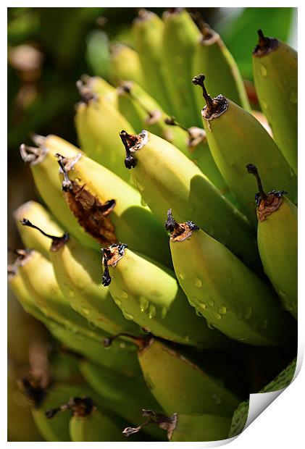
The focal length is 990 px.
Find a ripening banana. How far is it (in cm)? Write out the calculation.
Location: (277, 242)
Opposite edges: (251, 164), (295, 317)
Size in the image = √((295 - 251)² + (317 - 164)²) = 159 px
Real size ≈ 10.0 cm
Depth = focal length × real size / size in the image = 990 × 10.0 / 159 = 62.3 cm
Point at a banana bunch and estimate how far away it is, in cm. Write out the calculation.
Location: (164, 240)
Opposite edges: (124, 439), (202, 19)
Size in the image = √((202 - 124)² + (439 - 19)²) = 427 px
Real size ≈ 29.2 cm
Depth = focal length × real size / size in the image = 990 × 29.2 / 427 = 67.7 cm
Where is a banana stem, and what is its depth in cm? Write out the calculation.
Location: (258, 180)
Opposite edges: (250, 164), (264, 199)
Size in the image = √((264 - 250)² + (199 - 164)²) = 38 px
Real size ≈ 2.4 cm
Depth = focal length × real size / size in the image = 990 × 2.4 / 38 = 62.5 cm
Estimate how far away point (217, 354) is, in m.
0.713
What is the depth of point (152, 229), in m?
0.682
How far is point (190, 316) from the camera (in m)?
0.664
